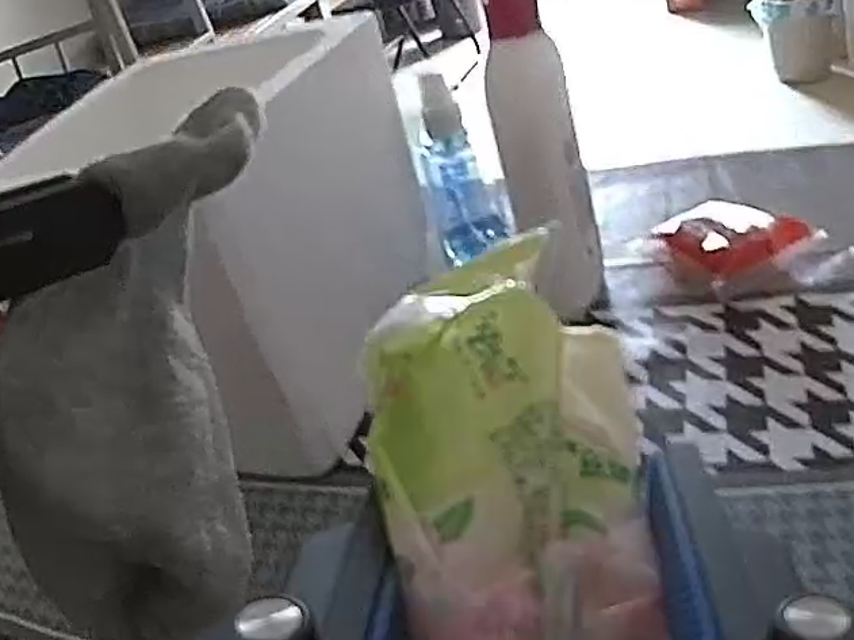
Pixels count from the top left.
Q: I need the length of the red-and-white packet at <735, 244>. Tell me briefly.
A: Roughly 8.1 centimeters at its longest.
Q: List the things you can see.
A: Green package, white bin, grey cloth item, two bottles, red packet, patterned mats, wastebasket
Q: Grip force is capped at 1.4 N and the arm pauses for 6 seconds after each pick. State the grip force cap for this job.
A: 1.4 N
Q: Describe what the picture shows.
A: A gripper holds a green and pink plastic package above patterned mats, with a white bin, a grey cloth item, bottles and a red packet around it.
